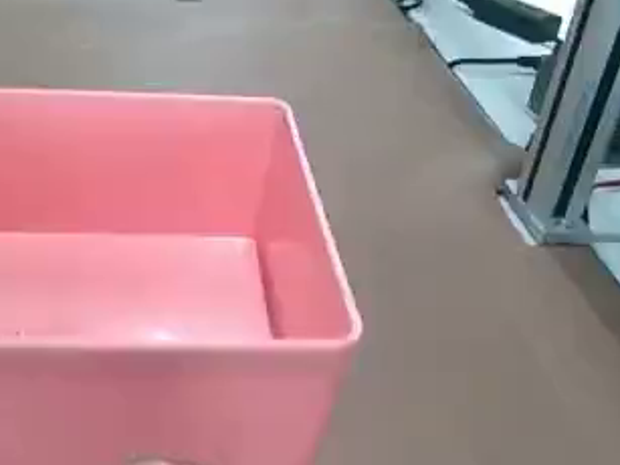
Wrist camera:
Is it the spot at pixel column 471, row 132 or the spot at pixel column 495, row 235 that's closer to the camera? the spot at pixel column 495, row 235
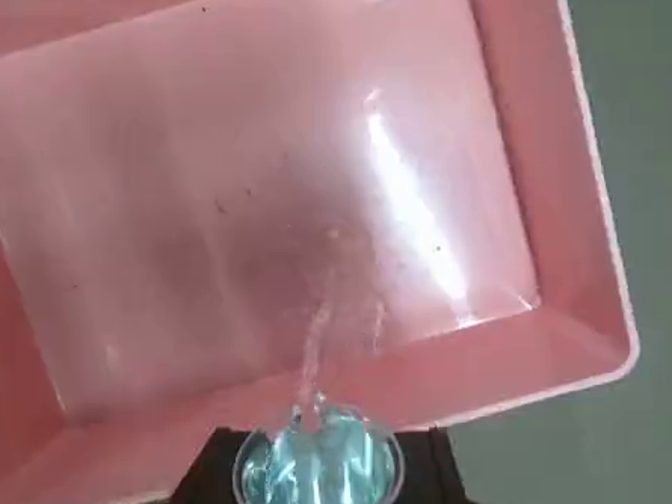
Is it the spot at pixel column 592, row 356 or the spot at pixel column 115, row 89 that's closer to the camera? the spot at pixel column 592, row 356
